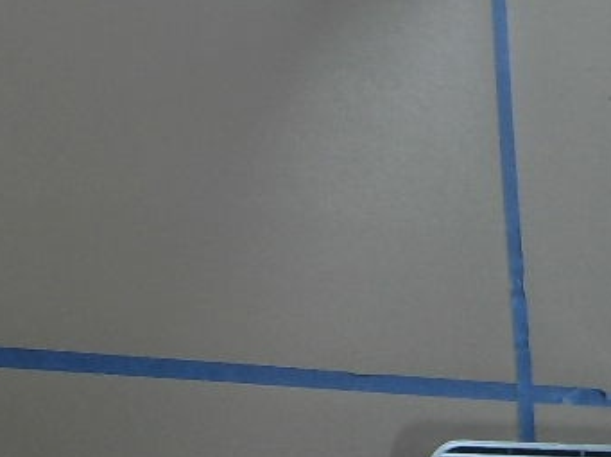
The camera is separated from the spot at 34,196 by 420 millimetres.
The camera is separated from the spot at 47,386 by 399 millimetres.
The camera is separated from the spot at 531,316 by 489 millimetres.
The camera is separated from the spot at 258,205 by 456 millimetres.
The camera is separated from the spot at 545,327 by 490 millimetres.
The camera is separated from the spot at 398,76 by 503 millimetres.
